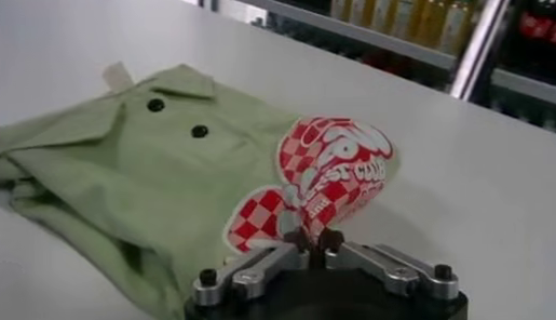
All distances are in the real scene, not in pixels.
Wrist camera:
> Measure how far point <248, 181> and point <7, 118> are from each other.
0.245 m
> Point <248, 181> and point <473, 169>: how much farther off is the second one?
0.060 m
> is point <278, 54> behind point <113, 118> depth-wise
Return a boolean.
true
